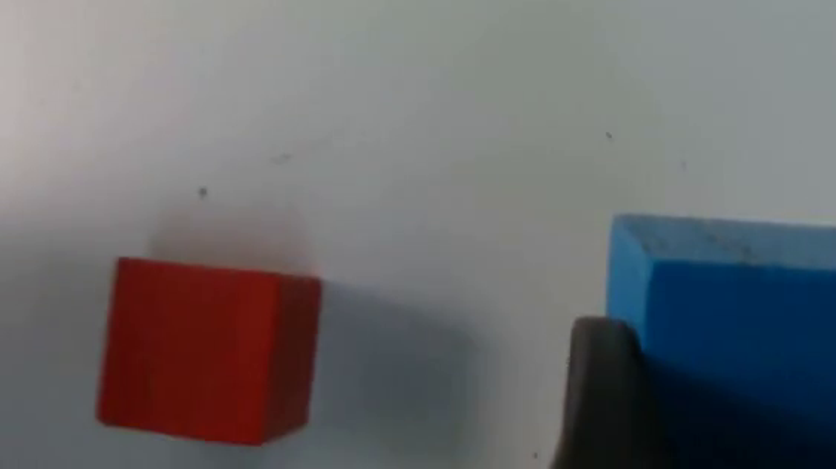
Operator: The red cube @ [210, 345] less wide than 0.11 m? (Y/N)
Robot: Y
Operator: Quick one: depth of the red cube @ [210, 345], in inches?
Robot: About 10.6 in.
